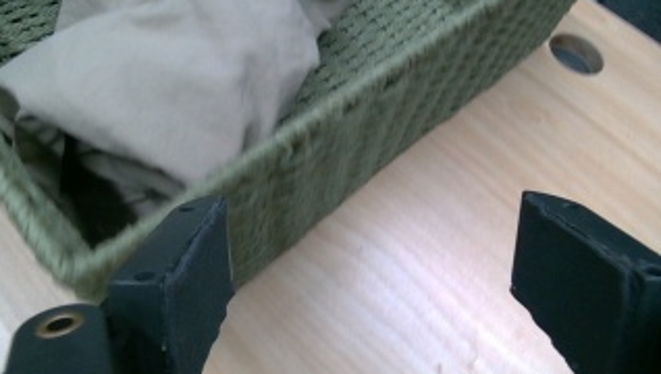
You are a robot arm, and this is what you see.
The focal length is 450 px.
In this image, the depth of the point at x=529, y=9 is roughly twenty-six centimetres.
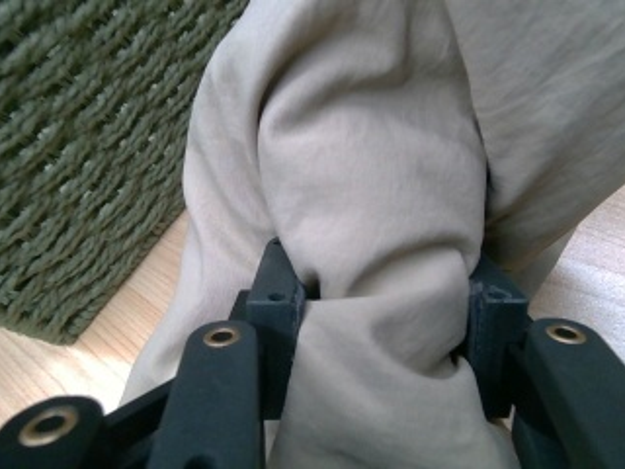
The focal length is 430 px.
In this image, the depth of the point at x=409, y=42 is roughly seven centimetres.
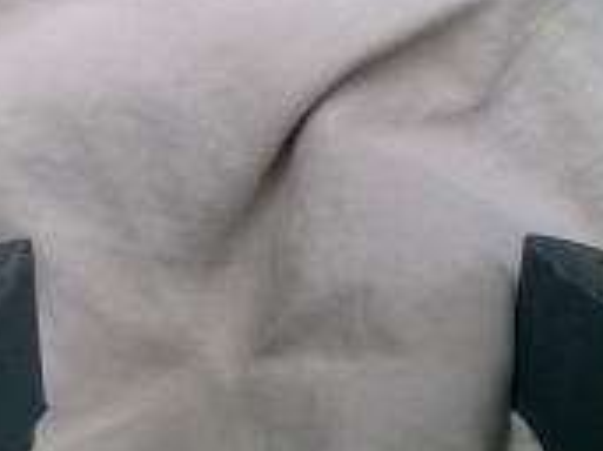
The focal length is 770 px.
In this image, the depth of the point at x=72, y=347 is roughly twelve centimetres.
